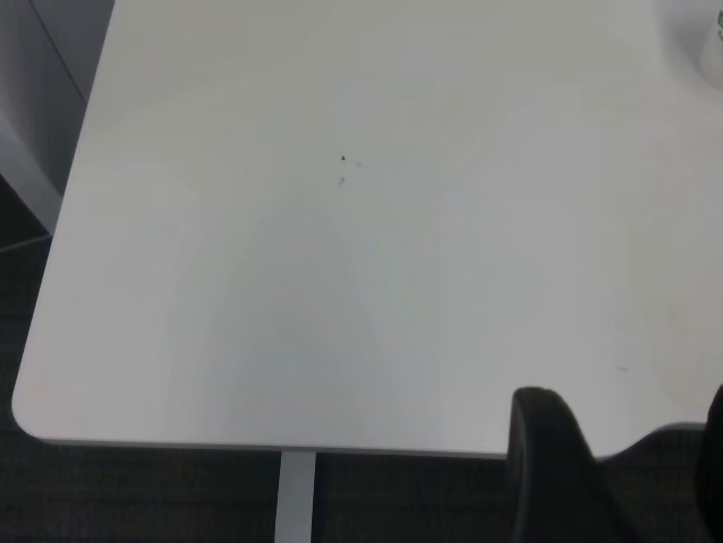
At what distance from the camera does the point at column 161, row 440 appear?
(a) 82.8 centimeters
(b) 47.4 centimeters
b
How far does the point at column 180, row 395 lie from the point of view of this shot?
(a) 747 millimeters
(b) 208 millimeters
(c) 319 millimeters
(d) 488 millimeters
d
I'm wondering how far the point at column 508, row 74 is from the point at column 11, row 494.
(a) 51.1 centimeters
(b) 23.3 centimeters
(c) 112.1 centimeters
c
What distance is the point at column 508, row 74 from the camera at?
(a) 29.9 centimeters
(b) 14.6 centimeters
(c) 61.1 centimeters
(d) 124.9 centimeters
c
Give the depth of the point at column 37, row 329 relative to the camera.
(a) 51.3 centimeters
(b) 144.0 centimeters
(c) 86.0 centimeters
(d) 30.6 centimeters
a
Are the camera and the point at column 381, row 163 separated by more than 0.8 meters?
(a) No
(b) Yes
a
